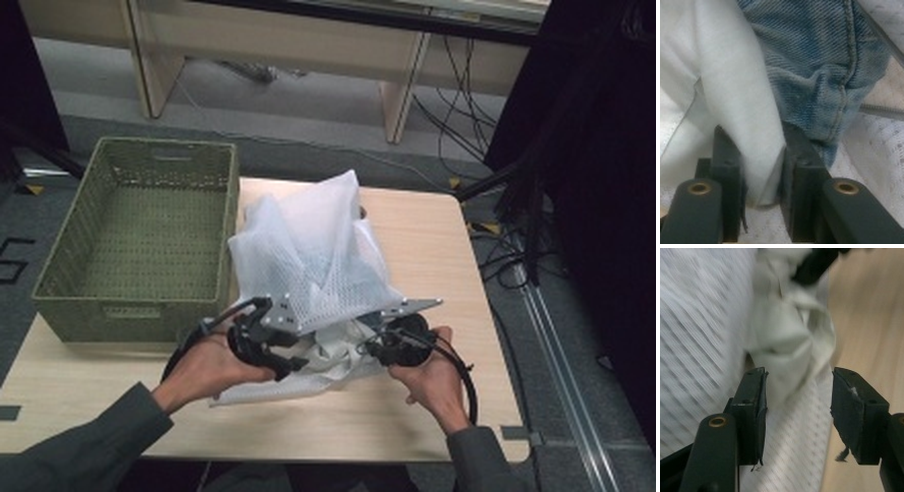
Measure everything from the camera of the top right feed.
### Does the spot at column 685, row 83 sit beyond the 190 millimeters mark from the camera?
no

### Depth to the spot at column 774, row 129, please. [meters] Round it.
approx. 0.09 meters

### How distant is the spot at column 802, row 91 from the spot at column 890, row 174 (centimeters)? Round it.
approx. 5 centimeters

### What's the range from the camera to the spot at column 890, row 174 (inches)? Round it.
approx. 4 inches

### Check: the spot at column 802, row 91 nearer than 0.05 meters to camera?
no

